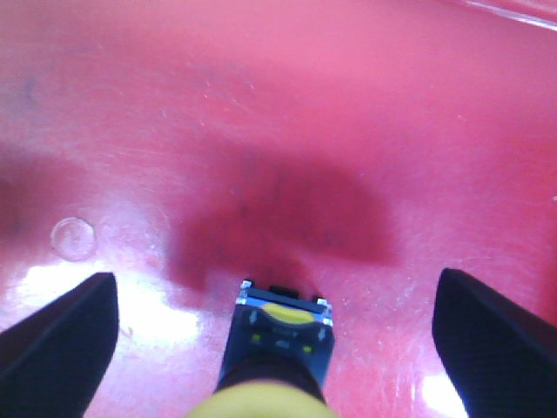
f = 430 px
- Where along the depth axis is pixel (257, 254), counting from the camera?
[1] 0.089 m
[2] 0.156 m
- 2
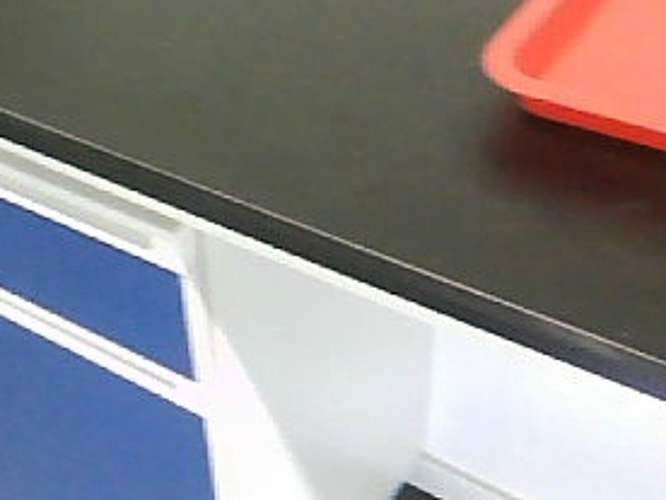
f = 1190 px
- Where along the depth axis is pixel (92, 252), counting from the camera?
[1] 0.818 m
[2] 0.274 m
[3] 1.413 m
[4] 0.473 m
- 1
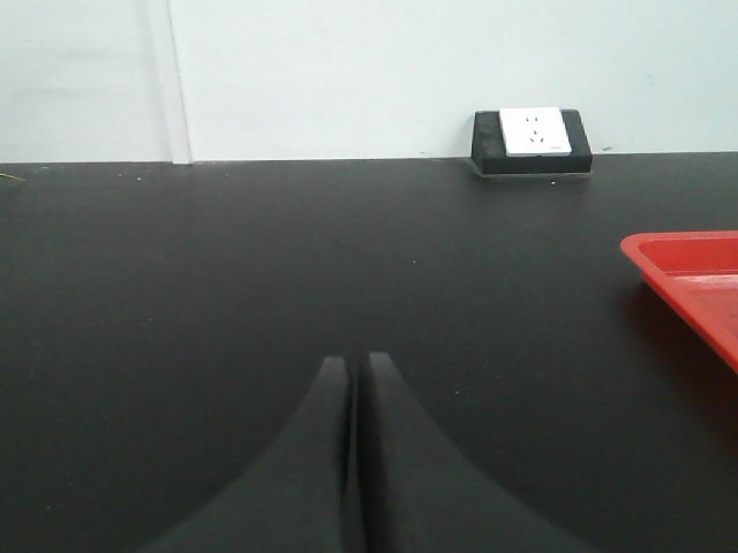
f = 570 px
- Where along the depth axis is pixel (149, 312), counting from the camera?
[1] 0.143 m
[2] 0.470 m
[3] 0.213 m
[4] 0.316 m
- 2
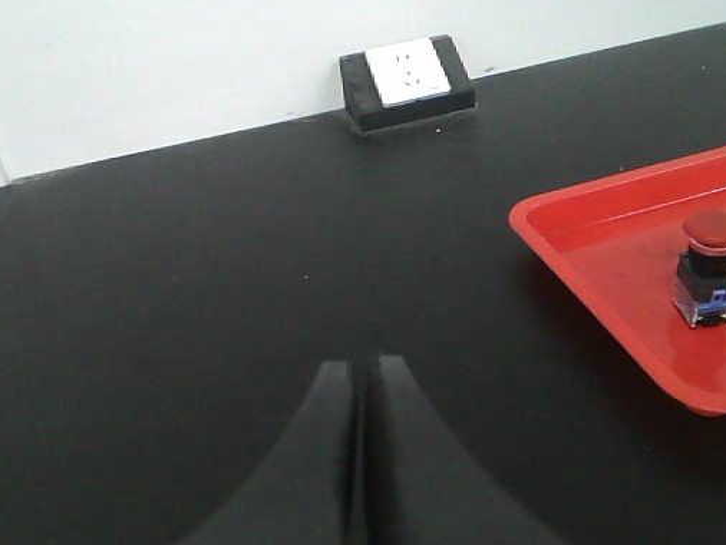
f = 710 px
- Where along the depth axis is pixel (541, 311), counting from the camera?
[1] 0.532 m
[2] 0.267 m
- 1
